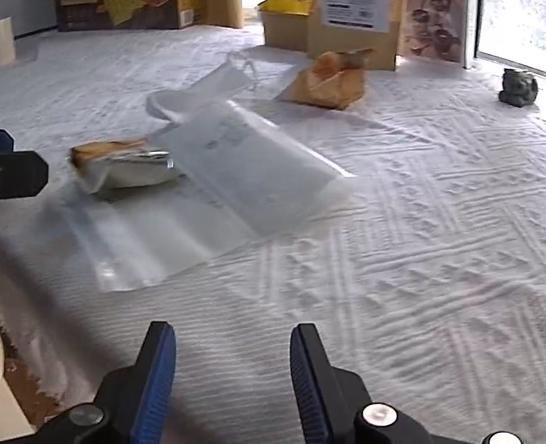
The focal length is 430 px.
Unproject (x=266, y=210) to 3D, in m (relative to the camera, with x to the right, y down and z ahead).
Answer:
(-0.003, -0.006, 0.213)

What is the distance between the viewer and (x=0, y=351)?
0.30 m

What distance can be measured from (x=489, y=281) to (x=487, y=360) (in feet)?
0.15

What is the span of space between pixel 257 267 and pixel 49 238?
0.350 ft

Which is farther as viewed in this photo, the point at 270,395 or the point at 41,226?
the point at 41,226

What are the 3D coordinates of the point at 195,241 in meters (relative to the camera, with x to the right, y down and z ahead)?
(-0.035, 0.009, 0.193)

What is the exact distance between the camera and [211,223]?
20.6cm

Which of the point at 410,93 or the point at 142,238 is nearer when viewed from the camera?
the point at 142,238

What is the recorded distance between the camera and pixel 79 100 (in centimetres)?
39.8

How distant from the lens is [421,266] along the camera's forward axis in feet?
0.59

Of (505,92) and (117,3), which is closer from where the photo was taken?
(505,92)

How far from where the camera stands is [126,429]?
0.232ft

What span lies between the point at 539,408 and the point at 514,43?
2257 millimetres

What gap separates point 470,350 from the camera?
5.42 inches

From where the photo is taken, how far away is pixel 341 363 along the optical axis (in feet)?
0.45

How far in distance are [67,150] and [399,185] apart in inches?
9.09

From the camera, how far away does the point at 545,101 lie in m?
0.43
